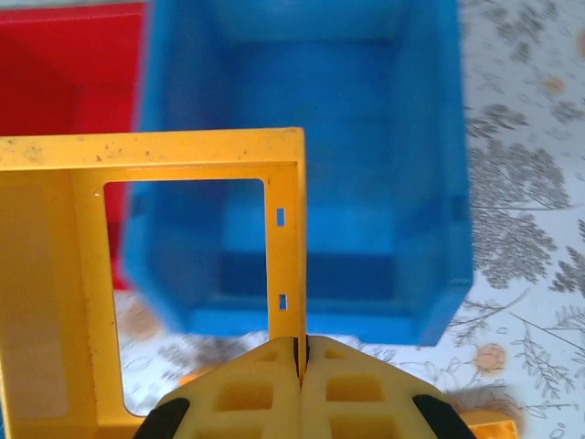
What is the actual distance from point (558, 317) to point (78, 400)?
0.916ft

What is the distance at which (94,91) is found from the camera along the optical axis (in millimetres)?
294

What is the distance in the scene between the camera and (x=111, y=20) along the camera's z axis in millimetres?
221

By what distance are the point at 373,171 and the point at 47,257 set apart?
216 mm

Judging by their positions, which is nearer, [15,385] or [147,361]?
[15,385]

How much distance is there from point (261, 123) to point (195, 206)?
0.10 metres

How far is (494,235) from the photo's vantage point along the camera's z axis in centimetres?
25.2

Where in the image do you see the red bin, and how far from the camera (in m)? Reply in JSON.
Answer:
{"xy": [64, 55], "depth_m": 0.253}

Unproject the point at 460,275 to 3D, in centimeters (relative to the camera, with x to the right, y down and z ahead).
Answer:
(6.7, 2.3, 14.5)

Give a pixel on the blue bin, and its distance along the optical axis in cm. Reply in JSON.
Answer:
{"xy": [430, 183], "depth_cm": 17.7}

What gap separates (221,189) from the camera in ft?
0.85

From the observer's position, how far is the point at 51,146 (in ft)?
0.22

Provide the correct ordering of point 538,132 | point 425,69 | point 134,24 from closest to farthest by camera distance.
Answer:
point 425,69
point 134,24
point 538,132

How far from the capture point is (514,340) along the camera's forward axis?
240 mm

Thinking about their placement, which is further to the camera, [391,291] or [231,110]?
[231,110]

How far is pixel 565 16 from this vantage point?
27.2 cm

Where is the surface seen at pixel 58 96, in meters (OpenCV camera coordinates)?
(-0.184, -0.095, 0.273)

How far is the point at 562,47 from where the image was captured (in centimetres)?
26.9

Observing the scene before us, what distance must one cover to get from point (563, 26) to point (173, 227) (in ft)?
1.05
